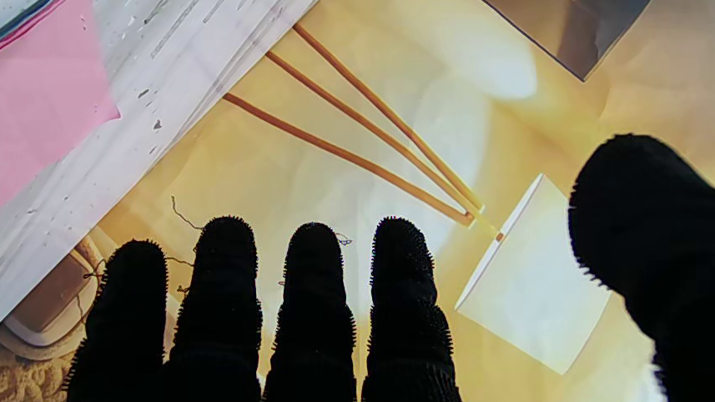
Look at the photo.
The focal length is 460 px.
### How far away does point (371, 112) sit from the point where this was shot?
0.633 metres or so.

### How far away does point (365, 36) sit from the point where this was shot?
0.670 metres or so.

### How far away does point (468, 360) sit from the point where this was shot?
0.580 metres or so.

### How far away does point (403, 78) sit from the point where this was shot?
0.665 metres or so.

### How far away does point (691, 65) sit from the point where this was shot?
0.844 metres or so.

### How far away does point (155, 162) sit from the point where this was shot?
0.529 metres or so.

